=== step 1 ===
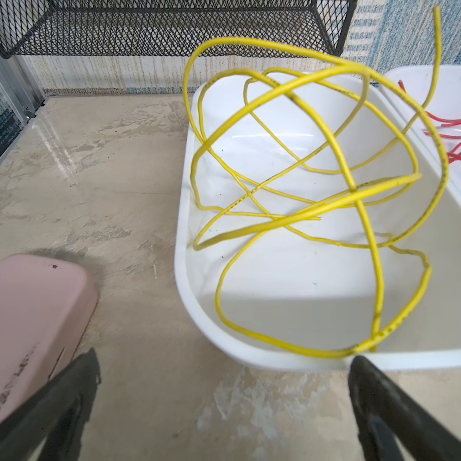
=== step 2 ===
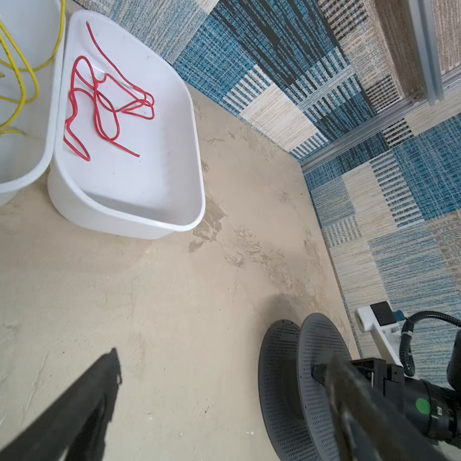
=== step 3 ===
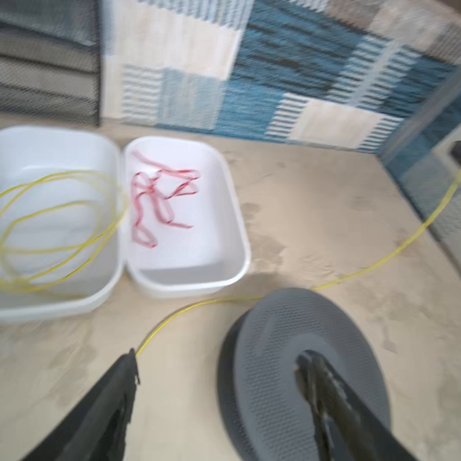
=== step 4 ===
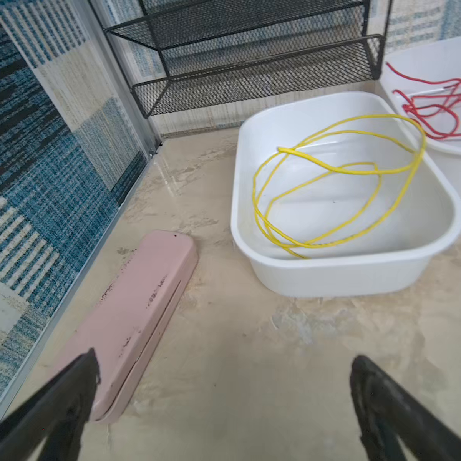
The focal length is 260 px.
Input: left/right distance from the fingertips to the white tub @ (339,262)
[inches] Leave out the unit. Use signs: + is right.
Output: 3.0
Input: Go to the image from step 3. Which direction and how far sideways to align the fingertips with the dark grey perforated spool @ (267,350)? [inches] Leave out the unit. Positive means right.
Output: 2.1
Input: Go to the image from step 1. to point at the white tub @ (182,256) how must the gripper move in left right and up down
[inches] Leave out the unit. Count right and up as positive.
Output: [-0.7, 0.7]
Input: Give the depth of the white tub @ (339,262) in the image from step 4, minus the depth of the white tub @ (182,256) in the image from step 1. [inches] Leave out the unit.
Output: 1.5
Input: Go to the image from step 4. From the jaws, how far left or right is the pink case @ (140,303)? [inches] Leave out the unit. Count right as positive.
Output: -2.8
